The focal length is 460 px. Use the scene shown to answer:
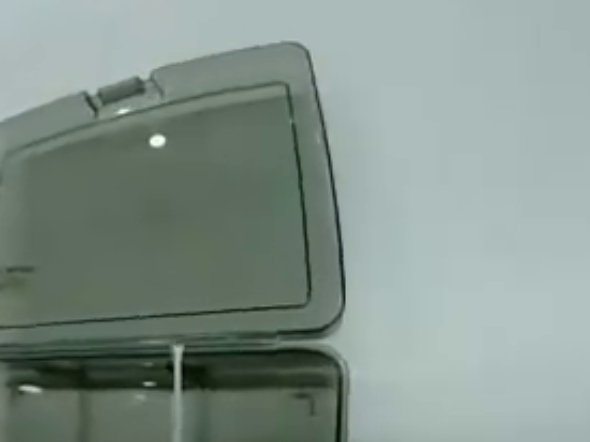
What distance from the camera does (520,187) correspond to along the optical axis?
6.84 inches

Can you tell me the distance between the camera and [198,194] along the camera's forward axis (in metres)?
0.160

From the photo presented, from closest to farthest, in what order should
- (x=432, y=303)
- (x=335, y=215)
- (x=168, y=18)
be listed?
(x=335, y=215), (x=432, y=303), (x=168, y=18)

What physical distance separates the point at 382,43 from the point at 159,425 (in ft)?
0.650

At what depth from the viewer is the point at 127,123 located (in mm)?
179

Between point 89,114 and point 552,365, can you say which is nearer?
point 552,365

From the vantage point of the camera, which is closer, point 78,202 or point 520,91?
point 78,202

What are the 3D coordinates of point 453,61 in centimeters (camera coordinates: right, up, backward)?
(7.9, 7.9, -20.1)

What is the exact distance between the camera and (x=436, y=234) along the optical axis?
0.171 meters

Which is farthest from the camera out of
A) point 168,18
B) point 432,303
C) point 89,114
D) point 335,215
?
point 168,18

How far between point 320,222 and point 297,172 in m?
0.021

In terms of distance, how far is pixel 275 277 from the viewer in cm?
13.8

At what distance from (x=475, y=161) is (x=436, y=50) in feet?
0.203

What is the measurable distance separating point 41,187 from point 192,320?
97 millimetres

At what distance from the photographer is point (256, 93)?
172mm

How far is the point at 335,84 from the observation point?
203mm

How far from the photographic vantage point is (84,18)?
0.256m

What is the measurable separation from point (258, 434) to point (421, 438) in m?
0.060

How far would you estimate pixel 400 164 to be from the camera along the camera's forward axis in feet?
0.603

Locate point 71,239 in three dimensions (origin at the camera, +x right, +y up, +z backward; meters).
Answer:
(-0.085, -0.005, -0.161)

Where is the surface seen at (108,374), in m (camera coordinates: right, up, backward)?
(-0.073, -0.060, -0.161)

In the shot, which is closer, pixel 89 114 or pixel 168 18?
pixel 89 114

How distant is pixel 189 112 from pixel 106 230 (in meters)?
0.057
